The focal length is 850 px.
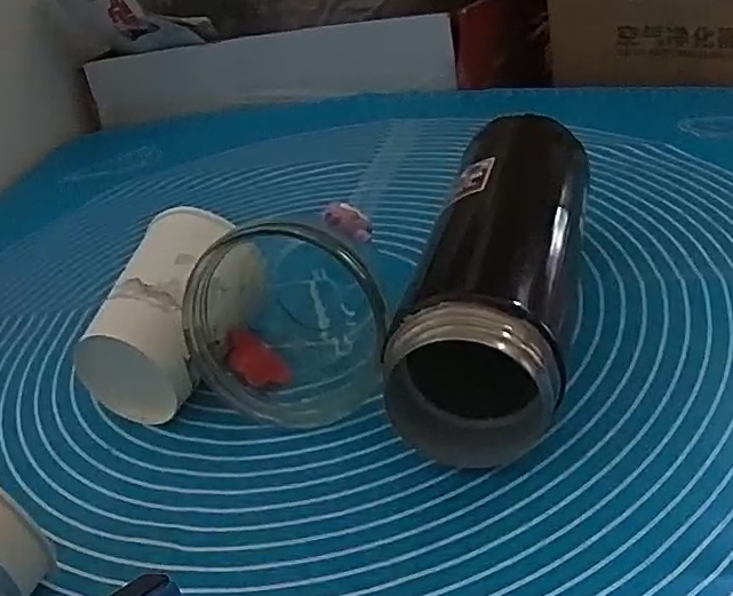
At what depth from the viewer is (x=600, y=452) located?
289mm

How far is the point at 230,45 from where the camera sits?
2.296 ft

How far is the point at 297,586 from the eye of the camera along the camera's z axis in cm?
26.0

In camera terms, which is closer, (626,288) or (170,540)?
(170,540)

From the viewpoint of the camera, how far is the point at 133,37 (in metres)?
0.714

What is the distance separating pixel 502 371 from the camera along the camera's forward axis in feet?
0.928

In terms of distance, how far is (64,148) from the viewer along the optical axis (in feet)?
2.457

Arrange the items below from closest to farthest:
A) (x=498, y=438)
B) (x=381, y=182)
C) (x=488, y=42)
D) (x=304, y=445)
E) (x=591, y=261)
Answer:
(x=498, y=438) → (x=304, y=445) → (x=591, y=261) → (x=381, y=182) → (x=488, y=42)

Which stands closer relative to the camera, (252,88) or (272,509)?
(272,509)

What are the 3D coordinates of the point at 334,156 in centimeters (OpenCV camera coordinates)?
(-2.3, -9.7, 58.3)

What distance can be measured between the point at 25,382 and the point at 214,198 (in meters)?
0.200

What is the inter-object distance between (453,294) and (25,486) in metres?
0.193

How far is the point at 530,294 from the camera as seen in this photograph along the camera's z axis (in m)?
0.284

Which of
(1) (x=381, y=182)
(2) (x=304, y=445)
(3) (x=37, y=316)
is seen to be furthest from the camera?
(1) (x=381, y=182)

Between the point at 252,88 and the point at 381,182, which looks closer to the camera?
the point at 381,182

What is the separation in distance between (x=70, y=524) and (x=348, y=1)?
516 mm

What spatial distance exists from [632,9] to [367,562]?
1.819ft

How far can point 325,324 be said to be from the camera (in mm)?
371

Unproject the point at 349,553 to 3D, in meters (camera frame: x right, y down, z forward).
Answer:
(-0.007, 0.082, 0.269)

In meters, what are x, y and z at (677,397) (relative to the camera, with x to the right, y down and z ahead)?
(0.117, 0.037, 0.307)

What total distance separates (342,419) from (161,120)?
496 millimetres

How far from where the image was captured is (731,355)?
0.323 metres

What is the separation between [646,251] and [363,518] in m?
0.212
